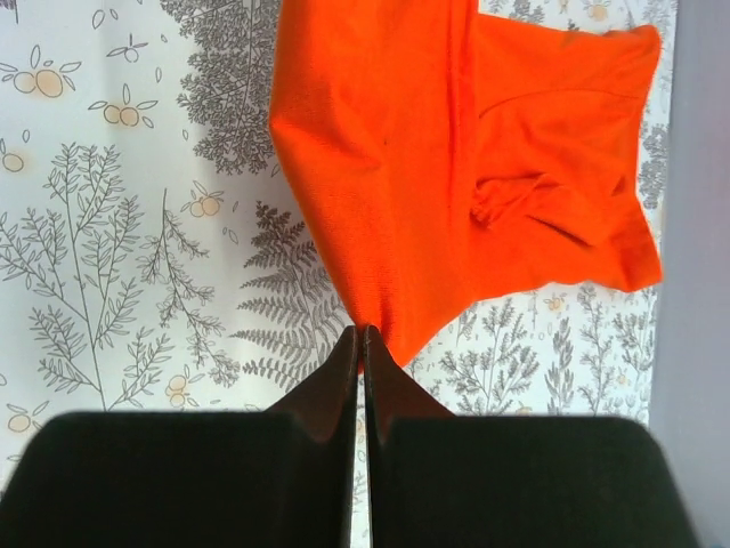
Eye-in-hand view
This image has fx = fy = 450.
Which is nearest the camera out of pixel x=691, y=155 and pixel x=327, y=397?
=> pixel x=327, y=397
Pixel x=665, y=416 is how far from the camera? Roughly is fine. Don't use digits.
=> forty-eight centimetres
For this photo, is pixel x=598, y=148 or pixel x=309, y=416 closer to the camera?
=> pixel x=309, y=416
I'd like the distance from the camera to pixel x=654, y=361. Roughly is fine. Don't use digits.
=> forty-seven centimetres
